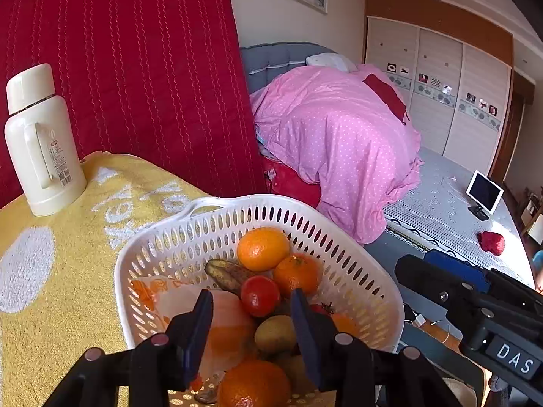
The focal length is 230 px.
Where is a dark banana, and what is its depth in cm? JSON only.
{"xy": [224, 275], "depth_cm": 18.7}
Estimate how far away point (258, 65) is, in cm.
115.8
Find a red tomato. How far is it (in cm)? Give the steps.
Pixel: (260, 296)
Edge pixels: (260, 275), (260, 317)
Span in pixels = 317 - 275 = 42 px
Physical span ~ 2.9 cm
Distance = focal length * physical span / span in pixels = 230 * 2.9 / 42 = 15.9 cm
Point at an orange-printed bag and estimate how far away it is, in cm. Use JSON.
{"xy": [186, 300], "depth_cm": 13.7}
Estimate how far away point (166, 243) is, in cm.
17.6
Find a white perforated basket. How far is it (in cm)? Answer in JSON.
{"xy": [163, 247], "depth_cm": 17.4}
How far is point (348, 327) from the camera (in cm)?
13.8
